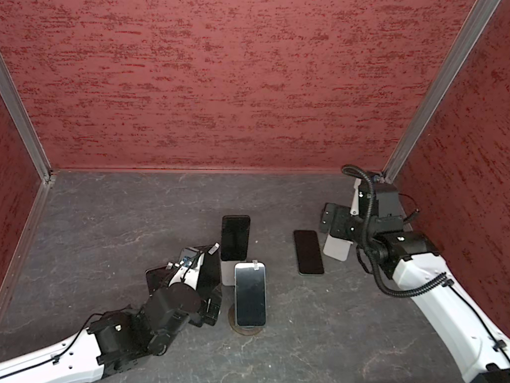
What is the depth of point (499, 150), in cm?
81.7
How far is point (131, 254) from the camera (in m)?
1.03
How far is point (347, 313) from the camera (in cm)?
92.4
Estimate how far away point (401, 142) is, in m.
1.16
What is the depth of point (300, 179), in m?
1.22
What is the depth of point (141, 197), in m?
1.17
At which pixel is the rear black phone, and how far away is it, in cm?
(235, 235), 109.4 cm
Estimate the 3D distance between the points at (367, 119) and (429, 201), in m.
0.31
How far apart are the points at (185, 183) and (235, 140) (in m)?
0.22
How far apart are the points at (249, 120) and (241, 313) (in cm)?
57.0
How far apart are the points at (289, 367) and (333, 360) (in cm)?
10.7
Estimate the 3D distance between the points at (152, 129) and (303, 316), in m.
0.70
